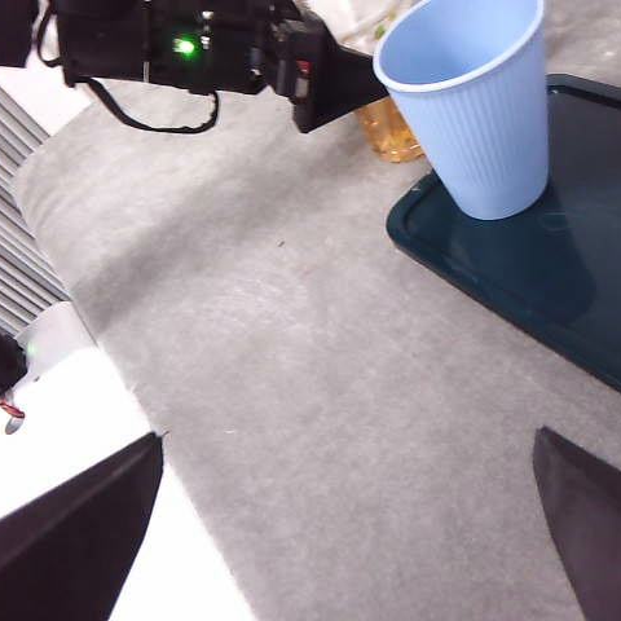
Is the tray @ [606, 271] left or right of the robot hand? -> right
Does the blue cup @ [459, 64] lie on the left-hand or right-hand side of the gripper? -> right
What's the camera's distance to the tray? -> 299 millimetres
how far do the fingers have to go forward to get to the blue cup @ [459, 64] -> 250 millimetres
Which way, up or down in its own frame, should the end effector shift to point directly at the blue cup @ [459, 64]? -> up
